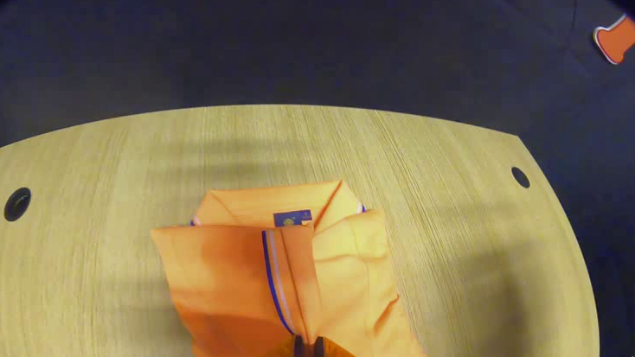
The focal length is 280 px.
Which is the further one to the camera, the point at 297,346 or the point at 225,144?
the point at 225,144

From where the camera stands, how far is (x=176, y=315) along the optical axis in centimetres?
20.1

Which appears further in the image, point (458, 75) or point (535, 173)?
point (535, 173)

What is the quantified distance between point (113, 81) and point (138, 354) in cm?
34.7

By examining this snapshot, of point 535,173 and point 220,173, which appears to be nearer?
point 220,173

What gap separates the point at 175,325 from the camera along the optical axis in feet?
0.64

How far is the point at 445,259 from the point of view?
0.29 metres

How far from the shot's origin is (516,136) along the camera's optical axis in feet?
1.72

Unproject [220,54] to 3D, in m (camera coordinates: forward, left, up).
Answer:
(0.272, 0.105, 0.166)

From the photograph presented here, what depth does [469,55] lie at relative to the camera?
1.017ft

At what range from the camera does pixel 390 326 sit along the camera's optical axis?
22.2cm

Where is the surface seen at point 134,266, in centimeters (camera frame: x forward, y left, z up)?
(22.1, 18.5, -9.2)

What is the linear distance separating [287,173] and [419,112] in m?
0.26

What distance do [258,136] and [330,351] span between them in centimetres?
29.3

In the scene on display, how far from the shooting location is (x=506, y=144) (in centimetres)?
48.3

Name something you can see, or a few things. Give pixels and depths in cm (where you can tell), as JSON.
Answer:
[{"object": "wooden table", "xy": [83, 300], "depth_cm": 18.3}, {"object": "orange shirt", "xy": [239, 283]}]

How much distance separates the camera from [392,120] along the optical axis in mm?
414

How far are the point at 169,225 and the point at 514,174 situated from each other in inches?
22.07
